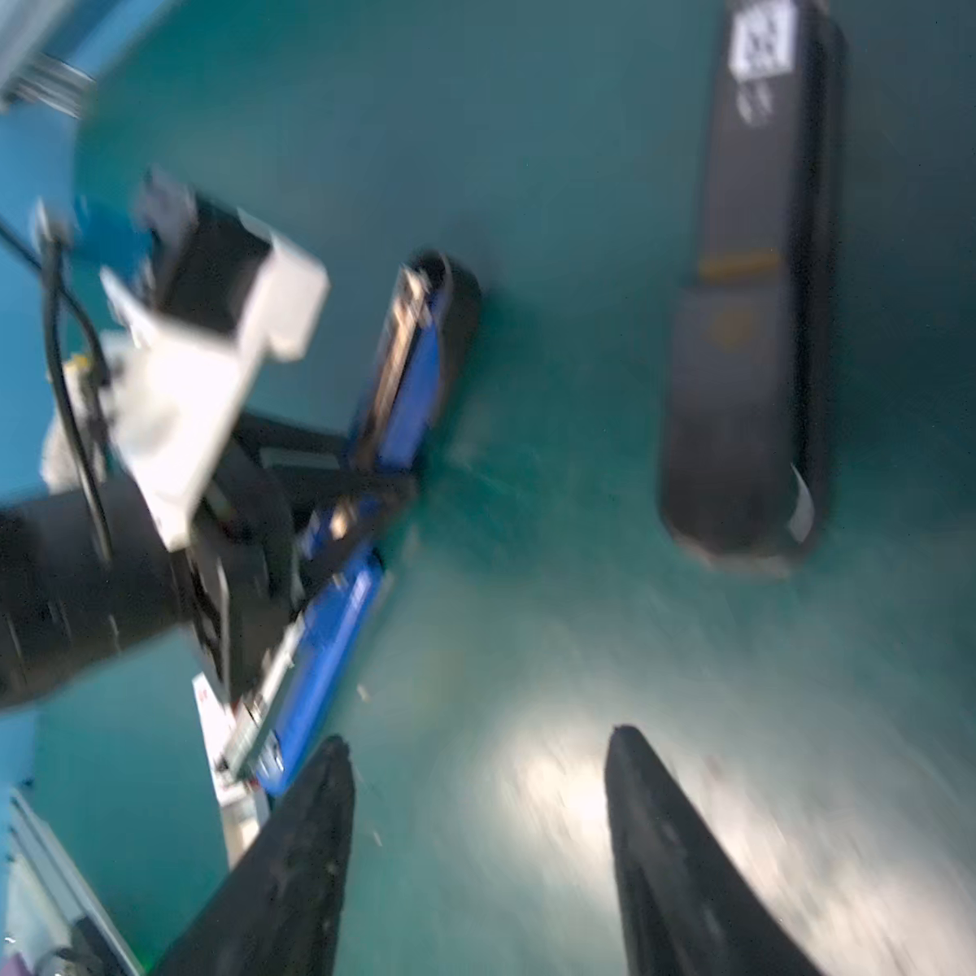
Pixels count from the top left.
Q: If this photo were rotated a quarter turn clockwise, would the white tag near (763, 40) end up below or above the stapler near (401, 380)?
A: Below.
Q: Panning which way, left or right, would be sensible if you want the white tag near (763, 40) centred in the shot?
A: Right.
Q: Which direction should the stapler near (401, 380) be pushed, away from the camera or toward the camera, so it ends up the same distance from the lens as the white tag near (763, 40)?
A: Toward the camera.
